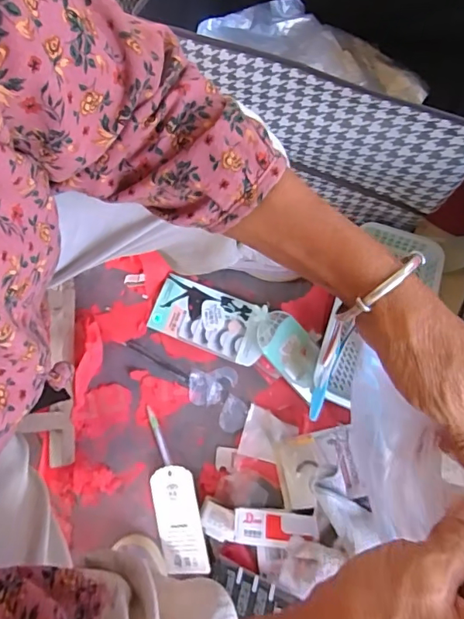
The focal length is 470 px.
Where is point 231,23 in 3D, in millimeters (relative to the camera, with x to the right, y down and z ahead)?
(-1, -447, 654)

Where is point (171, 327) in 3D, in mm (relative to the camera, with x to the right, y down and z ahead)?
(-96, 19, 767)

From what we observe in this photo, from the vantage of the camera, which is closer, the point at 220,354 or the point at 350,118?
the point at 350,118

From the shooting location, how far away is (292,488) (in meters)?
0.703

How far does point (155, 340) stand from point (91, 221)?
419 millimetres

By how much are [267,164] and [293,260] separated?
0.200ft

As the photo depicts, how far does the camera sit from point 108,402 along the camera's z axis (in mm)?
763

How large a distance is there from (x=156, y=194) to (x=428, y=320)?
0.171m

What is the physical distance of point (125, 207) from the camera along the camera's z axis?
14.05 inches

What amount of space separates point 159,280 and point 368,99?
1.476 feet

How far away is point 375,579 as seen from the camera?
24.6 cm

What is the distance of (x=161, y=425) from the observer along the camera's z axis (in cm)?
77.0

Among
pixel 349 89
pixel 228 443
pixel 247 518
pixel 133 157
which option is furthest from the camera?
pixel 228 443

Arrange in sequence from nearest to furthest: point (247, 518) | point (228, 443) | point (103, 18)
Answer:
point (103, 18) < point (247, 518) < point (228, 443)

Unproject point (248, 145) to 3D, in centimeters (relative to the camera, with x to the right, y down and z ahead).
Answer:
(1.0, -9.7, 26.2)

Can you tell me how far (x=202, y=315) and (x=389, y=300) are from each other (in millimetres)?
524

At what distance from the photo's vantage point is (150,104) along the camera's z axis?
255mm

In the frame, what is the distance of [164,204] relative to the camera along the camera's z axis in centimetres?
29.8

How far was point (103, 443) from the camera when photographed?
29.70 inches

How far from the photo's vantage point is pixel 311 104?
0.495m

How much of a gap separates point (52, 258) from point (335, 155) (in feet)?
1.248

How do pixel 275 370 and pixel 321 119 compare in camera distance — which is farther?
pixel 275 370
